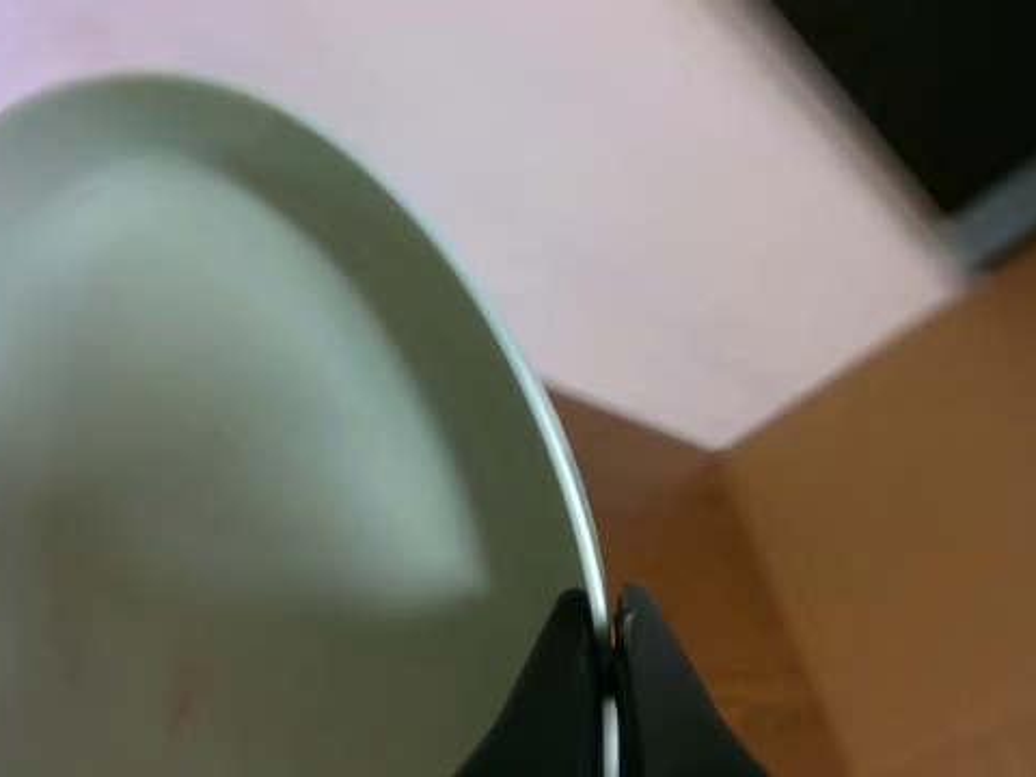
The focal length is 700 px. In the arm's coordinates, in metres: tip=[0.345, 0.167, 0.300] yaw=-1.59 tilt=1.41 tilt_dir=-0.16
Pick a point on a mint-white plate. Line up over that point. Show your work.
Mint-white plate: pixel (206, 452)
Spot straight below the gripper: (458, 722)
Error right in the picture ≈ -0.051 m
Error up in the picture ≈ 0.029 m
Picture right, in the arm's axes = (cos(yaw), sin(yaw)) = (cos(-1.59), sin(-1.59)) = (-0.019, -1.000)
Picture up, in the arm's axes = (-sin(yaw), cos(yaw)) = (1.000, -0.019)
Move = error right * picture right + error up * picture up = -0.051 * (-0.019, -1.000) + 0.029 * (1.000, -0.019) = (0.030, 0.050) m
New position = tip + move = (0.345, 0.167) + (0.030, 0.050) = (0.375, 0.217) m
Distance to move = sqrt(0.030^2 + 0.050^2) = 0.058 m
Lined up before the move (within 0.02 m)? 0.058 >= 0.02, so no
